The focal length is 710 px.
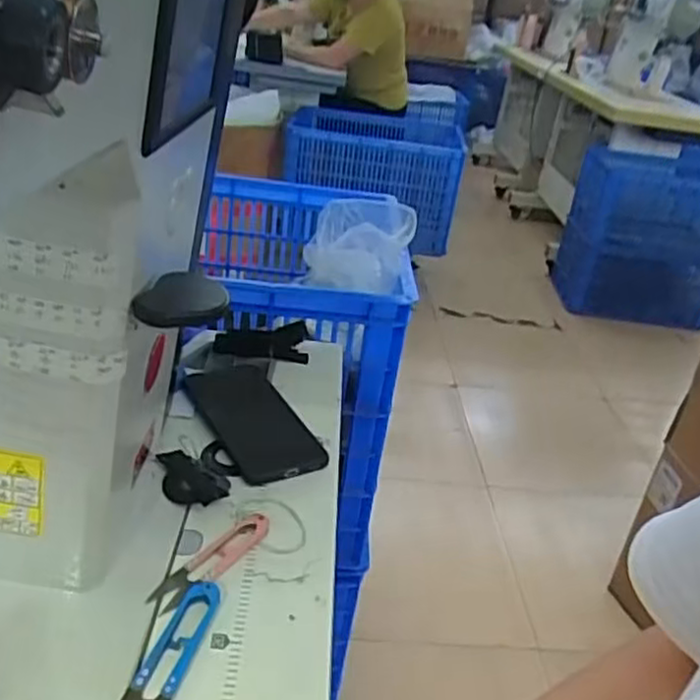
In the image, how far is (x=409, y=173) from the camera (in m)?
2.392

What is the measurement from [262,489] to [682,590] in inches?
12.60

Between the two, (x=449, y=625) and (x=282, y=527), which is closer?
(x=282, y=527)

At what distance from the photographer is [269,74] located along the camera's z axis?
2467 millimetres

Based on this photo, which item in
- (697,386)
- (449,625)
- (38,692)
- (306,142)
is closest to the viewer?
(38,692)

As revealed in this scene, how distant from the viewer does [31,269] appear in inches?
13.41

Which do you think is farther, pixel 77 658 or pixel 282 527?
pixel 282 527

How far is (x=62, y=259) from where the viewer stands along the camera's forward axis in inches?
13.30

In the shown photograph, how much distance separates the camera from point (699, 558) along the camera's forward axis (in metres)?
0.327

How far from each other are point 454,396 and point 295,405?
1580 mm

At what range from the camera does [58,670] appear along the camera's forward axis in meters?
0.401

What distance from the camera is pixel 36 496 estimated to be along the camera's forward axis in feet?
1.341

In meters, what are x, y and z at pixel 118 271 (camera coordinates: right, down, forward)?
(-0.113, -0.038, 0.346)

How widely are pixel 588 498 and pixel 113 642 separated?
1.621 m

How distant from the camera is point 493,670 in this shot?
133.9 cm

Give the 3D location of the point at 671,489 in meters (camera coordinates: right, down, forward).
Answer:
(0.602, 0.260, 1.325)

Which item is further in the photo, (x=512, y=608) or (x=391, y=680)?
(x=512, y=608)

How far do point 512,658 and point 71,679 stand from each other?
3.780 ft

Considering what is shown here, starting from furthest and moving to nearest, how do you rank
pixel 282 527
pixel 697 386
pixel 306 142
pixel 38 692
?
pixel 306 142, pixel 697 386, pixel 282 527, pixel 38 692

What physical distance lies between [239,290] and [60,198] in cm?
43.4

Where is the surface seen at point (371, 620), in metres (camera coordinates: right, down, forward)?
(0.041, 0.525, 1.373)

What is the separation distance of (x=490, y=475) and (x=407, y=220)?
1.251 m

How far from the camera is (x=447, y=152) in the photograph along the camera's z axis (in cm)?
246.0
